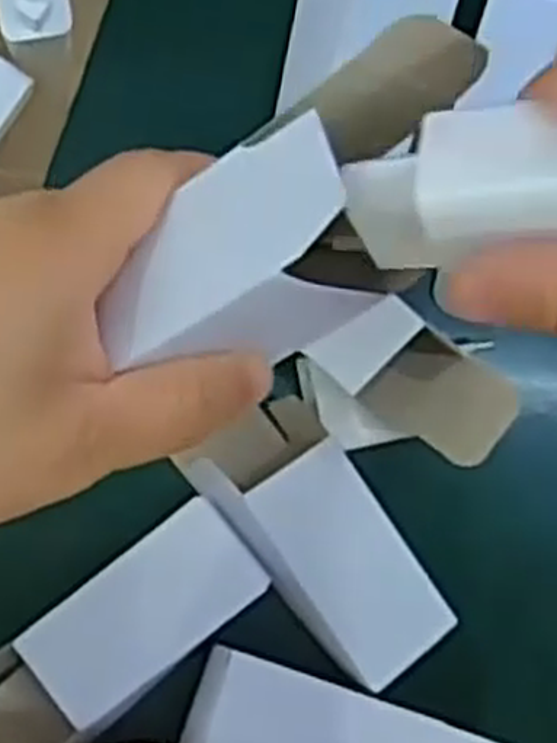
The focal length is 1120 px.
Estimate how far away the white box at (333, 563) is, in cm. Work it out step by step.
Edge pixels: (233, 425), (419, 660)
Real size ≈ 11.9 cm
Apparent size = √((419 − 233)² + (660 − 425)²) = 300 px
Depth = focal length × real size / apparent size = 1120 × 11.9 / 300 = 44.4 cm
